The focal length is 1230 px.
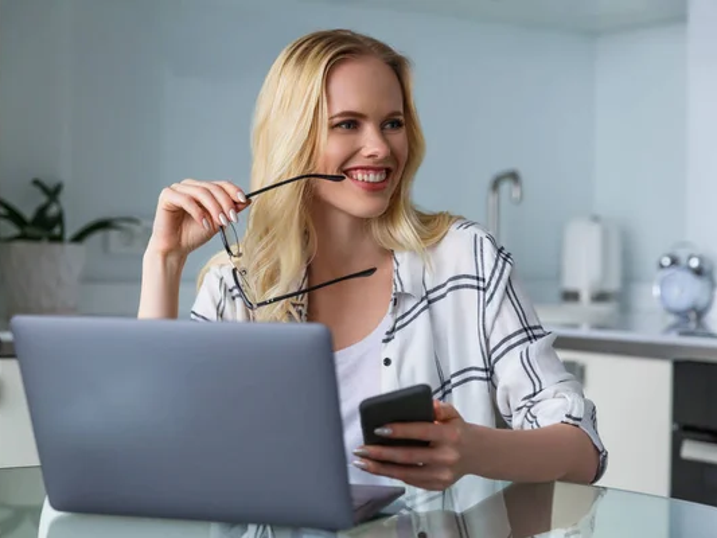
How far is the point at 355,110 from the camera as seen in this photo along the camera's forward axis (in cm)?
182

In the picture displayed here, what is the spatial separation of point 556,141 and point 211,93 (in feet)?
4.38

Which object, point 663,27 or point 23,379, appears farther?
point 663,27

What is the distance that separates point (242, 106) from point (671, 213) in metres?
1.53

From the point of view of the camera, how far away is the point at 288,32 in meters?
3.63

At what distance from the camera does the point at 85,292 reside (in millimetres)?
3276

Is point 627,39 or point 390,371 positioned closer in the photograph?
point 390,371

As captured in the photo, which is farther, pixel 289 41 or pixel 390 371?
pixel 289 41

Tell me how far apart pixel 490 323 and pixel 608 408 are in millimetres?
1406

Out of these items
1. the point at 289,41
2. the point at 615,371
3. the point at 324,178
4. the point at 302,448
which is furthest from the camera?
the point at 289,41

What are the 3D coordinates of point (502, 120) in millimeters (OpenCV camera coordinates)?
(481, -497, 4107)

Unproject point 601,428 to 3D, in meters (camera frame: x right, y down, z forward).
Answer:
(0.63, 0.41, 3.16)

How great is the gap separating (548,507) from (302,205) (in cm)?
73

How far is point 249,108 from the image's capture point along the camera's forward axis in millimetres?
3587

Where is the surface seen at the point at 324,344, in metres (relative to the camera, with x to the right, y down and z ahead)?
(-0.03, 0.06, 0.99)

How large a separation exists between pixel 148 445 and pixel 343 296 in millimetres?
837

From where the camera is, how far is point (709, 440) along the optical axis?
288cm

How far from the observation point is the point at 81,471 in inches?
44.2

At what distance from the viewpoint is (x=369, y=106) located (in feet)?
5.98

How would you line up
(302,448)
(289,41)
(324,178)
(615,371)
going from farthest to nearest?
(289,41) > (615,371) > (324,178) > (302,448)

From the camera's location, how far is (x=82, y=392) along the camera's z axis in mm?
1098

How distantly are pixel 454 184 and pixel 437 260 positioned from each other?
215 cm

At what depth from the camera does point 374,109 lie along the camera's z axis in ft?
5.99
